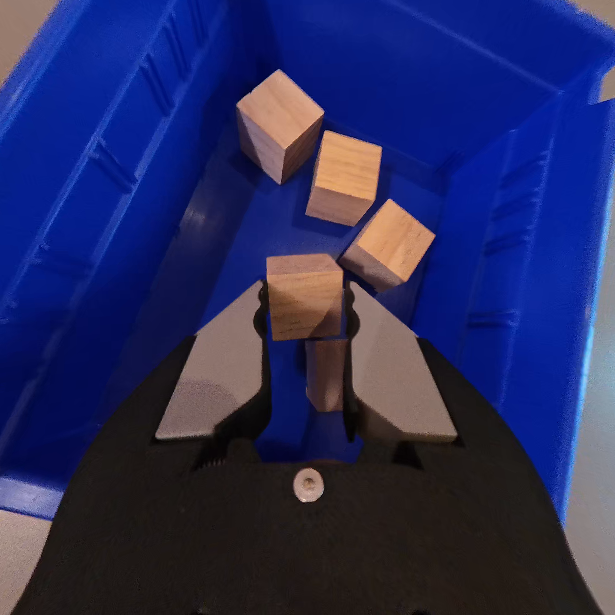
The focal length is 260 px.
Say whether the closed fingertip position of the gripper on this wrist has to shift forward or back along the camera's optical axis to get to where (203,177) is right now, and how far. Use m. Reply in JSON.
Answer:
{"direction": "forward", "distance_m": 0.031}

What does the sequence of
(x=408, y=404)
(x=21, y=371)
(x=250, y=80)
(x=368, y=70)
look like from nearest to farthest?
(x=408, y=404) < (x=21, y=371) < (x=368, y=70) < (x=250, y=80)

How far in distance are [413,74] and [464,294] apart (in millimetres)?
142

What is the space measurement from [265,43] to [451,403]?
234mm

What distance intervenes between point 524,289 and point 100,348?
0.224 meters

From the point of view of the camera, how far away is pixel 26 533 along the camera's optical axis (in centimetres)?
14.5

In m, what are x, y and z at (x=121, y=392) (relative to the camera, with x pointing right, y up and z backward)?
(-0.116, -0.053, -0.160)

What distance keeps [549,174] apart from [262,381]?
17.8cm

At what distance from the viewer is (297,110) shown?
16.0 centimetres

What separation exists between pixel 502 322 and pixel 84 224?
0.655 feet

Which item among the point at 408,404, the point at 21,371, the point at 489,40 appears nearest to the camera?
the point at 408,404

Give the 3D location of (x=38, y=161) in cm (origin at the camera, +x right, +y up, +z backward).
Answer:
(-9.0, 4.9, -8.6)

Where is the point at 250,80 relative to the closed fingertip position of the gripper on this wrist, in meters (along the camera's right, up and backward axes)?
(-0.042, 0.158, -0.043)

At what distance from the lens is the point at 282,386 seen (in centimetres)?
17.7

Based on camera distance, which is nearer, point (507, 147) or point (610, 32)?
point (610, 32)

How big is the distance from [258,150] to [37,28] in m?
0.175

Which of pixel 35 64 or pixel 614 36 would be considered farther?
pixel 614 36

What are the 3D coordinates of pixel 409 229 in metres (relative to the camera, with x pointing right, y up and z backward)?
(0.064, 0.049, -0.162)

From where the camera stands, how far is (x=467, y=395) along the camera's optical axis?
0.072 meters

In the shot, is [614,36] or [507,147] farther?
[507,147]

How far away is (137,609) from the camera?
3.6 centimetres

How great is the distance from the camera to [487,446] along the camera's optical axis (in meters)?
0.060

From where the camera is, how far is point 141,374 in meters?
0.163

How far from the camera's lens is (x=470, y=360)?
0.140m

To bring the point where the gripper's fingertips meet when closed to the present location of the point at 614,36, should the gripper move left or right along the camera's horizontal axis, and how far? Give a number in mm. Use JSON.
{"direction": "right", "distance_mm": 146}

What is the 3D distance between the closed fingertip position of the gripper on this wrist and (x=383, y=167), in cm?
13.1

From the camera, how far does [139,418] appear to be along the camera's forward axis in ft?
0.214
